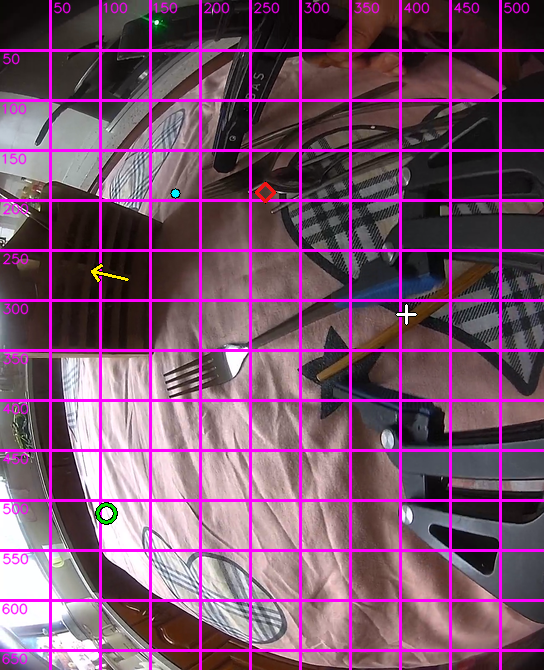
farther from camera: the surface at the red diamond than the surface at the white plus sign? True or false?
true

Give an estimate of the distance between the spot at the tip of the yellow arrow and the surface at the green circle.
About 39 centimetres.

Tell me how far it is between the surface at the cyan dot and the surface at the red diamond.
roughly 13 centimetres

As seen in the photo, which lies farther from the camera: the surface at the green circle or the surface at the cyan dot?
The surface at the green circle, I'd say.

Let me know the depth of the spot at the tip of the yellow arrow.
17 centimetres.

